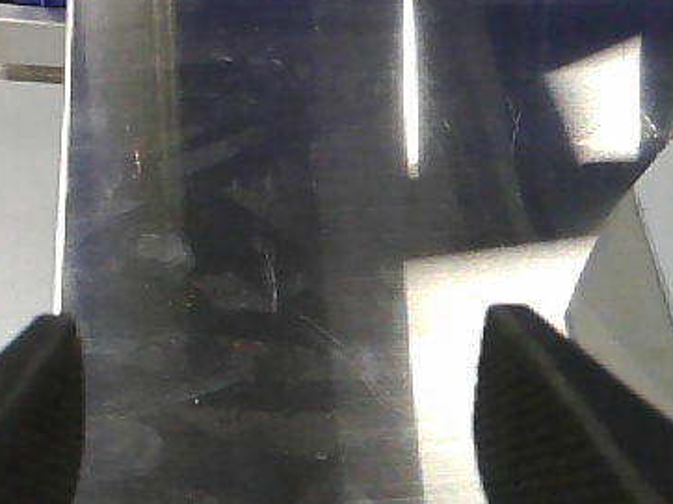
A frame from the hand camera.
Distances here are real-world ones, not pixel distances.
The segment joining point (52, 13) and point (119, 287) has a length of 662 mm.
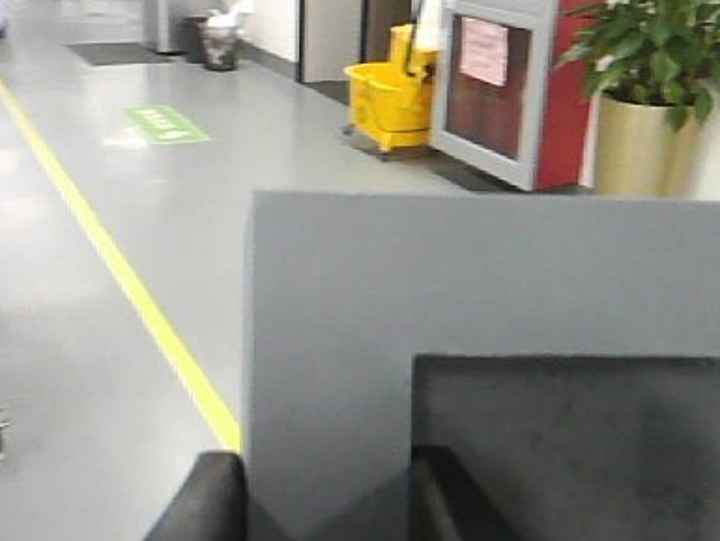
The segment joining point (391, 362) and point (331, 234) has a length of 17 mm.
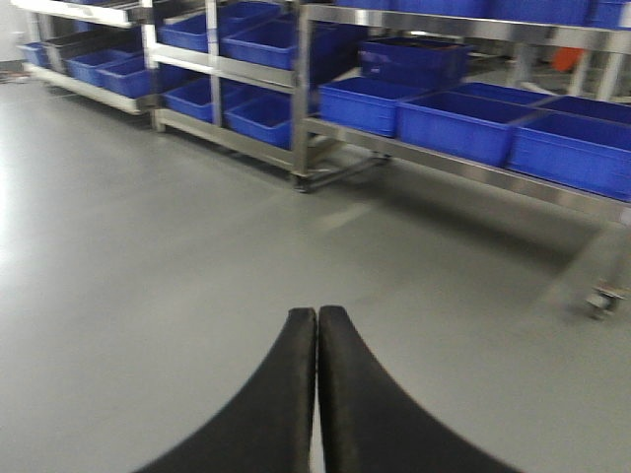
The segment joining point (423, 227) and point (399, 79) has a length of 748 mm.
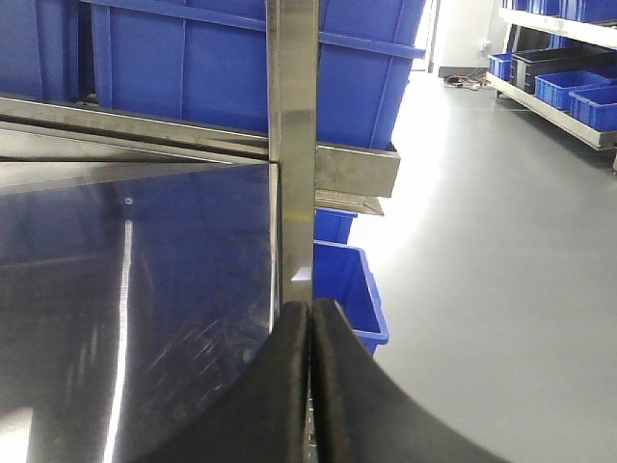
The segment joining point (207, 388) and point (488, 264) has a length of 1784 mm.
